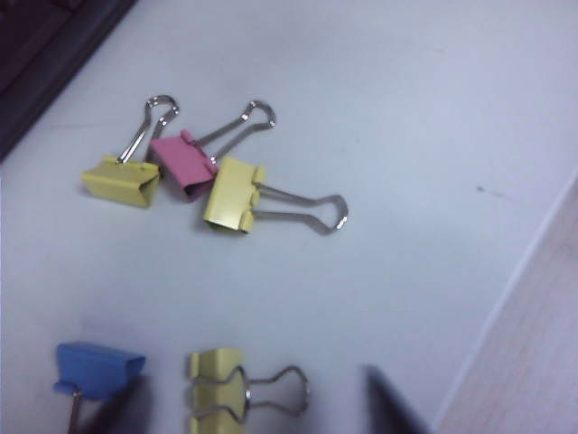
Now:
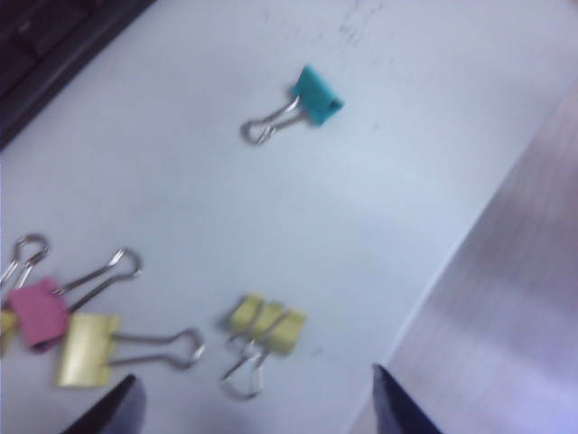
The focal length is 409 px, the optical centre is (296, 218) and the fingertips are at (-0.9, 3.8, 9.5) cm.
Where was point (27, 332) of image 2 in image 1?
[177, 175]
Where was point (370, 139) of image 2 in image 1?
out of view
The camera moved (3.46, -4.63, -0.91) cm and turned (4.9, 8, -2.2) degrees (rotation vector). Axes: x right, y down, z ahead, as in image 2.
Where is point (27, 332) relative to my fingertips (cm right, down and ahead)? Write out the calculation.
Same point in image 1: (177, 175)
Lens distortion: small
Without the rotation = (177, 175) rotated by (-4.9, -8, 2.2) degrees = (114, 203)
Shift in y = 203 - 332 = -129 px
Pixels from centre = 203 - 218 = -15 px
Depth = (focal length · move down - pixels from centre · move ahead) / shift = (409 · (-4.63) - (-15) · (-0.91)) / (-129) = (-1893.67 - 13.65) / (-129) = -1907.32 / (-129) = 14.8 cm
Right of the camera = (x - centre x) · depth / focal length = (27 - 296) · 14.8 / 409 = -9.7 cm
Down from the camera = (y - centre y) · depth / focal length = (332 - 218) · 14.8 / 409 = 4.1 cm
Offset = (right, down, depth) - fingertips = (-9.7, 4.1, 14.8) - (-0.9, 3.8, 9.5) = (-8.8, 0.3, 5.3) cm
Between the fingers? no
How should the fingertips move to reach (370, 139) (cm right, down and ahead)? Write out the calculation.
Same point in image 1: out of view, so can't triangulate
Depth by eye ≈ 19.8 cm
Right of the camera = (x - centre x) · depth / focal length = (370 - 296) · 19.8 / 409 = 3.6 cm
Down from the camera = (y - centre y) · depth / focal length = (139 - 218) · 19.8 / 409 = -3.8 cm
Offset = (right, down, depth) - fingertips = (3.6, -3.8, 19.8) - (-0.9, 3.8, 9.5) = (4.5, -7.6, 10.3) cm
Between the fingers? no
